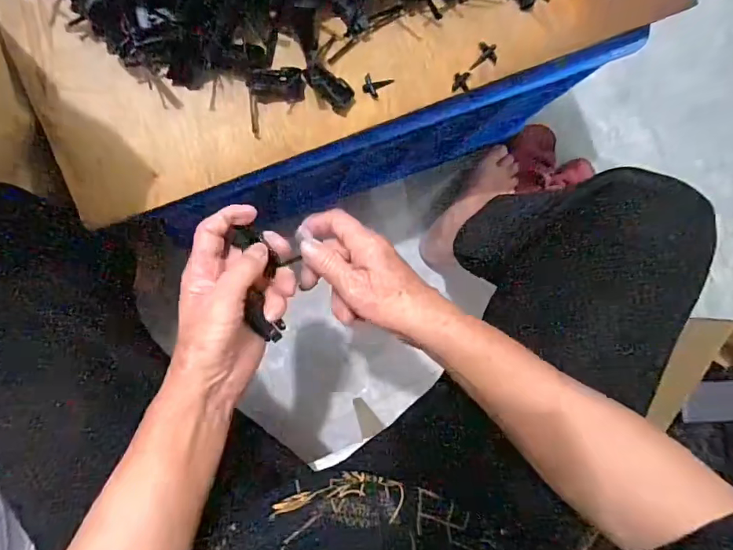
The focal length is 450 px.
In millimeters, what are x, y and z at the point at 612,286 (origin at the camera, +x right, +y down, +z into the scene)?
(207, 10, 393)

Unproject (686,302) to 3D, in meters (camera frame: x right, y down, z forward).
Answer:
(0.233, 0.021, 0.345)

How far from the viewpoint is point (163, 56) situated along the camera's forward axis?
36.9cm

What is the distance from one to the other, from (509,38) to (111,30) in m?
0.361

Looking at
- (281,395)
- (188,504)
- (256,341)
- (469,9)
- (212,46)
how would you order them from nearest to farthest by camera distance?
(188,504) < (256,341) < (212,46) < (469,9) < (281,395)

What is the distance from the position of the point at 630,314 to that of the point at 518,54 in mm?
271

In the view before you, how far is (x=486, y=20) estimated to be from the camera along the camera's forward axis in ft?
1.460

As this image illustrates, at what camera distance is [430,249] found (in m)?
0.748

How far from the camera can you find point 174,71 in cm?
37.9

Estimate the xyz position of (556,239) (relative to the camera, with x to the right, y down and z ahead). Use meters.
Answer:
(0.183, -0.035, 0.449)

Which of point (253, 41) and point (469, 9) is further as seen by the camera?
point (469, 9)

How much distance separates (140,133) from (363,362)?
0.485 meters

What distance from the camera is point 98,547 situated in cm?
26.5

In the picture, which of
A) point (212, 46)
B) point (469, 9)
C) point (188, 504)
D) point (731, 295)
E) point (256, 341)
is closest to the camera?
point (188, 504)

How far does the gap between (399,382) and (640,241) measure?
17.57 inches

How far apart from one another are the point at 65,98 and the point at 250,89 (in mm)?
156

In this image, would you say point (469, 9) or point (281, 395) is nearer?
point (469, 9)

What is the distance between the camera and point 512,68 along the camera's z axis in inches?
17.93

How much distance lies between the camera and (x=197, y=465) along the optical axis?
297 millimetres

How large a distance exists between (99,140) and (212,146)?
95 mm

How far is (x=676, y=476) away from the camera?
288 mm

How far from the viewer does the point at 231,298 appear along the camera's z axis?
0.987 ft

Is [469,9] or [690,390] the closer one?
[469,9]
